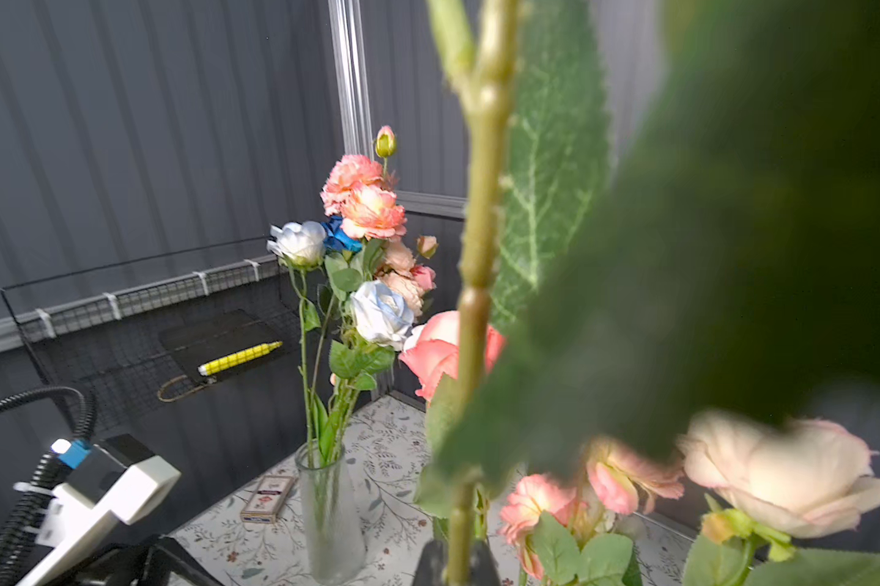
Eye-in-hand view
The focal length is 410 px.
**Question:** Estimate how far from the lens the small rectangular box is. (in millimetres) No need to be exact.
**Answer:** About 754 millimetres.

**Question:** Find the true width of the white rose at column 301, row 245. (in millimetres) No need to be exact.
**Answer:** About 75 millimetres.

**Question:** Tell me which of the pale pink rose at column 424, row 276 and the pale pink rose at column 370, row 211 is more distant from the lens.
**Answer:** The pale pink rose at column 424, row 276.

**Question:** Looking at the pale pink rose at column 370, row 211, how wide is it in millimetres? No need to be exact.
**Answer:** About 70 millimetres.

